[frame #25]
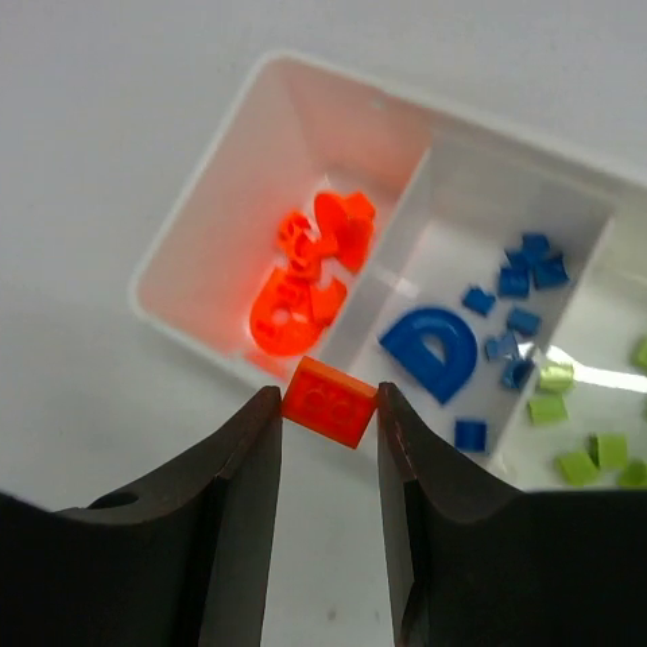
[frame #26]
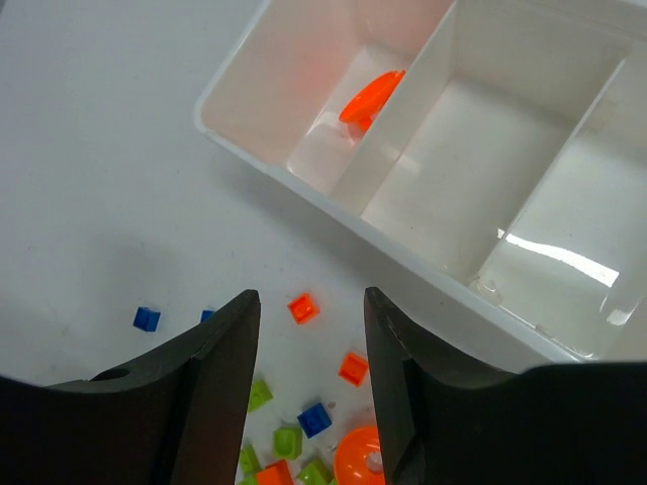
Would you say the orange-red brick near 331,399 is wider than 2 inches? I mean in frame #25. No
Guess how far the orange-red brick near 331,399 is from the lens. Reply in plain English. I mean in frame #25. I'd estimate 5.4 inches.
